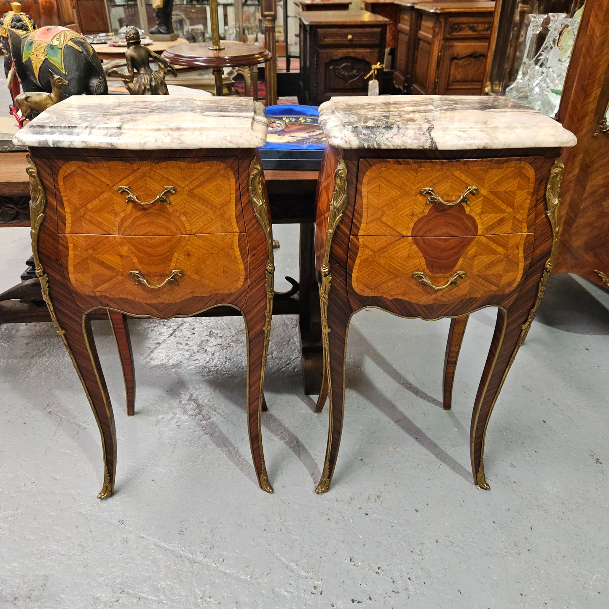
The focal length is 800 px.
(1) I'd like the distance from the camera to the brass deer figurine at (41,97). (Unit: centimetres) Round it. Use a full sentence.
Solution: In camera coordinates, the brass deer figurine at (41,97) has a depth of 174 centimetres.
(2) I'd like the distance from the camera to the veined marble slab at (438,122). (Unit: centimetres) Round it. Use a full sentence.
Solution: In camera coordinates, the veined marble slab at (438,122) has a depth of 137 centimetres.
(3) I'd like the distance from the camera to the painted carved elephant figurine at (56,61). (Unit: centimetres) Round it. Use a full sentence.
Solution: In camera coordinates, the painted carved elephant figurine at (56,61) has a depth of 176 centimetres.
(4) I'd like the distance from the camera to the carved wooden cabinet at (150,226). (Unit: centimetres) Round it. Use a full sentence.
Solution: In camera coordinates, the carved wooden cabinet at (150,226) has a depth of 141 centimetres.
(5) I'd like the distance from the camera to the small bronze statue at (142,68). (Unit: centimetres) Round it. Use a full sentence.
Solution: In camera coordinates, the small bronze statue at (142,68) has a depth of 181 centimetres.
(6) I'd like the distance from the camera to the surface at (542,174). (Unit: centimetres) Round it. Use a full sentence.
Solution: In camera coordinates, the surface at (542,174) has a depth of 139 centimetres.
